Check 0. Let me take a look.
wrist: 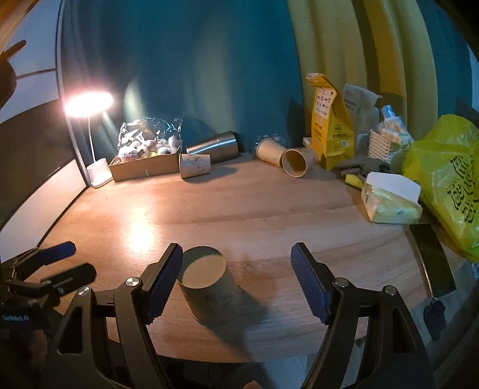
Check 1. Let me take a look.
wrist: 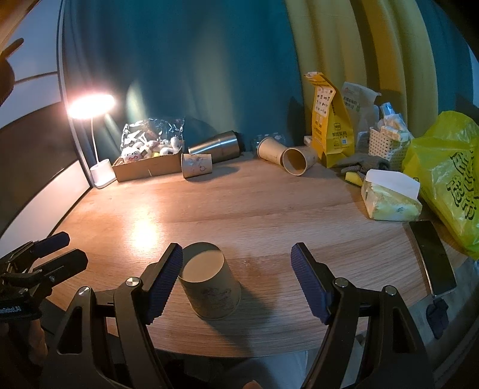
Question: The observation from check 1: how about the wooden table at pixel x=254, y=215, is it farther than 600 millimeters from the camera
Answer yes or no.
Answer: No.

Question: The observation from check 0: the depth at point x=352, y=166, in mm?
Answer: 378

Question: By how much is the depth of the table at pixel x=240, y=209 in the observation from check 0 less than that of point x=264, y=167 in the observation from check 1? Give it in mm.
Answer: 147

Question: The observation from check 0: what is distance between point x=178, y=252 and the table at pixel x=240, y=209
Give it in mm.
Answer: 260

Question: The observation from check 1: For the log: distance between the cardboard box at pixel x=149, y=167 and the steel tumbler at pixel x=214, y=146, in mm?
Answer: 221

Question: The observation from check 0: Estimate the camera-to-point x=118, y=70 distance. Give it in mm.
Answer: 403

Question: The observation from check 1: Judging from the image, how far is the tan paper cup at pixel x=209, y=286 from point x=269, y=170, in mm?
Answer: 386

